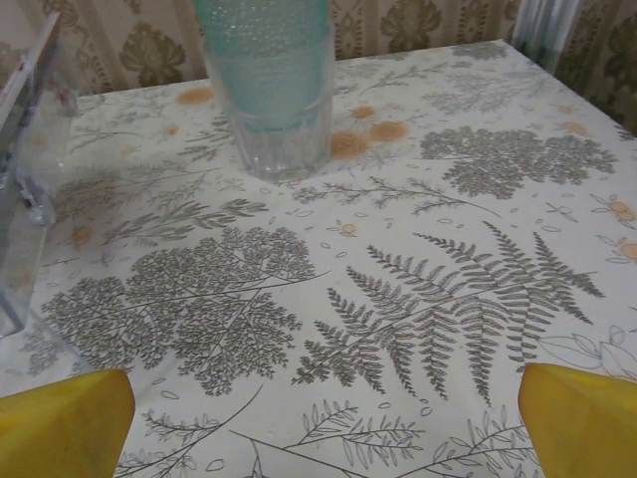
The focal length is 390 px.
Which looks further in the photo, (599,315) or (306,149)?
(306,149)

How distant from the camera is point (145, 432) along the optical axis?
16.2 centimetres

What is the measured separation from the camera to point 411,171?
0.275 meters

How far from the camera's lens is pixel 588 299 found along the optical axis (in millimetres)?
191

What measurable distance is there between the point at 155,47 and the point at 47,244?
25.4 centimetres

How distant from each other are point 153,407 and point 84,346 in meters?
0.056

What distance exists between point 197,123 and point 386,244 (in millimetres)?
221

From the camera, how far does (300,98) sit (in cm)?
23.6

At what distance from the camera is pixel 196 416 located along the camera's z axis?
165 mm

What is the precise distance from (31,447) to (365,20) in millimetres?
453

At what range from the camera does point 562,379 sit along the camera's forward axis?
7.9cm

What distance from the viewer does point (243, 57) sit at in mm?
219

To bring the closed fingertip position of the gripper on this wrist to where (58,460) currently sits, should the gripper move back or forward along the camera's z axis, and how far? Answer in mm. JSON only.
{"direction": "back", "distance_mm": 24}

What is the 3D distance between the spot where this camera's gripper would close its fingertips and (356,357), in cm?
9.0

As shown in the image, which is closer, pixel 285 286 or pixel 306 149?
pixel 285 286

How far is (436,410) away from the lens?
0.523ft

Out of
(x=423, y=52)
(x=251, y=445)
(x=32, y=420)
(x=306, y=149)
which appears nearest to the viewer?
(x=32, y=420)

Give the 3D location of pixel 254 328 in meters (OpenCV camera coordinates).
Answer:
(-0.034, 0.045, 0.195)

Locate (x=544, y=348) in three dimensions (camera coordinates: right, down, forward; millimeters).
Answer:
(101, 50, 175)

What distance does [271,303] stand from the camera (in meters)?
0.204

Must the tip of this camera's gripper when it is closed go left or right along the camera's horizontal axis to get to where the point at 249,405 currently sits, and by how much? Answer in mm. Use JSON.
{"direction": "left", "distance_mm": 32}

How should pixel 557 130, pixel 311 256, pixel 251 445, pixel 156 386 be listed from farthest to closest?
pixel 557 130 → pixel 311 256 → pixel 156 386 → pixel 251 445

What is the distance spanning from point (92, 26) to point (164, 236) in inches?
11.00

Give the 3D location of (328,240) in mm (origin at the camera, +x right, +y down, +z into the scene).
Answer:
(4, 1, 234)

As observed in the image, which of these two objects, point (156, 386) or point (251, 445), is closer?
point (251, 445)

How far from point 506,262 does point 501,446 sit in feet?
0.321

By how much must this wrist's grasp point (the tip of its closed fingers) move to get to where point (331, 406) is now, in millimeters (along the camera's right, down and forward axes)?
(3, 35, 71)
